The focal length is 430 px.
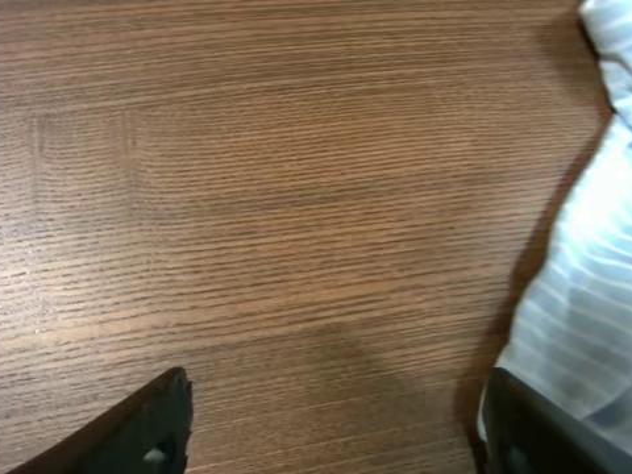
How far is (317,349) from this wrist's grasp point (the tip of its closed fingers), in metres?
0.084

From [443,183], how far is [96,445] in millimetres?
167

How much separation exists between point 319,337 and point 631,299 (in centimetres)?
14.9

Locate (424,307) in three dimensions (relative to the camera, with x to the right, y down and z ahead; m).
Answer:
(0.047, 0.031, 0.184)

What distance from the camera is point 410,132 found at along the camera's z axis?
19.5 centimetres

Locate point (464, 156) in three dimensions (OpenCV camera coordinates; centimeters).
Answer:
(6.9, -3.8, 19.5)

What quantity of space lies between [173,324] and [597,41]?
245 millimetres

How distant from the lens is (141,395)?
3.14 inches

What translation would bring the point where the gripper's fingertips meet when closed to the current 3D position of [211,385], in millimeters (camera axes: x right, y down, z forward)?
(-46, 25, 77)

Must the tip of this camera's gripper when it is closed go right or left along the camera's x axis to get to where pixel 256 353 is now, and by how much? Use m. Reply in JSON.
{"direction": "left", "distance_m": 0.029}

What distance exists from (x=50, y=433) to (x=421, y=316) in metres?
0.152

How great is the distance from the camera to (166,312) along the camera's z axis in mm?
175

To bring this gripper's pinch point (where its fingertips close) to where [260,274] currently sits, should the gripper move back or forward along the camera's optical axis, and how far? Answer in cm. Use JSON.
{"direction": "forward", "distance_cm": 8.5}

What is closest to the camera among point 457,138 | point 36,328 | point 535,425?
point 535,425

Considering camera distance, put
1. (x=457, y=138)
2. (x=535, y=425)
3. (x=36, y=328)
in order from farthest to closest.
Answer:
(x=457, y=138) > (x=36, y=328) > (x=535, y=425)

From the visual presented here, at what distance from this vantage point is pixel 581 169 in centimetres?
20.0

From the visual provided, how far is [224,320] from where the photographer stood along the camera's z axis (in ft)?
0.578

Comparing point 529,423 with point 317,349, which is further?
point 317,349

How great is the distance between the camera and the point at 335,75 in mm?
196

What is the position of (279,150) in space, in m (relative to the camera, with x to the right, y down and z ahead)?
(-0.016, -0.038, 0.188)

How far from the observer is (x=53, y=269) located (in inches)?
6.85

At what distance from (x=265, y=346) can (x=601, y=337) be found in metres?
0.153

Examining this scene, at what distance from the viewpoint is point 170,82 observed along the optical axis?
18.9 centimetres

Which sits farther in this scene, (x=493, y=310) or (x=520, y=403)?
(x=493, y=310)

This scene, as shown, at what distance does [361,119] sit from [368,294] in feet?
0.259

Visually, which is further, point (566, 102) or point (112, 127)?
point (566, 102)

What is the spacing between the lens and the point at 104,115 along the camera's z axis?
18.4cm
